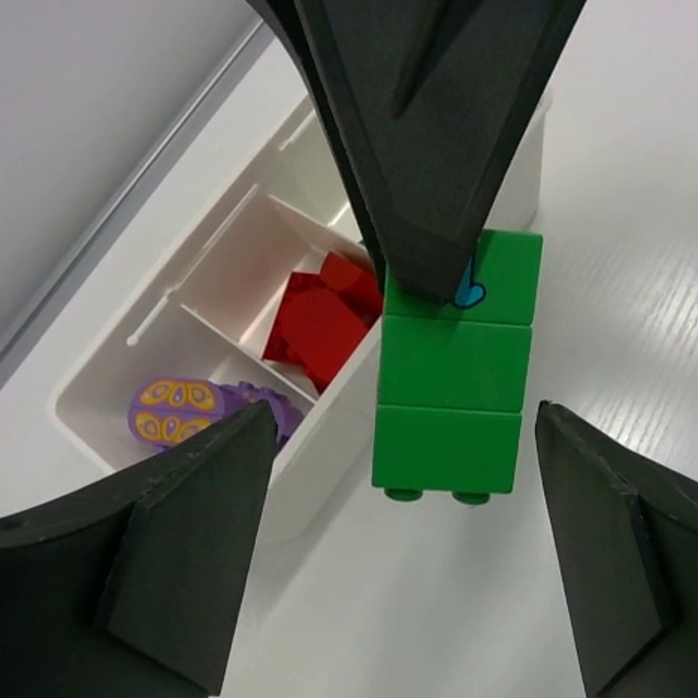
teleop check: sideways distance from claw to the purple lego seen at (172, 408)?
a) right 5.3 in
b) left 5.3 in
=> b
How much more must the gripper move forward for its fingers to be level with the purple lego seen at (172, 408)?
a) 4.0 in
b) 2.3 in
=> a
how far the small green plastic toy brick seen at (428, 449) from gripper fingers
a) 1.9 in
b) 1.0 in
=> b
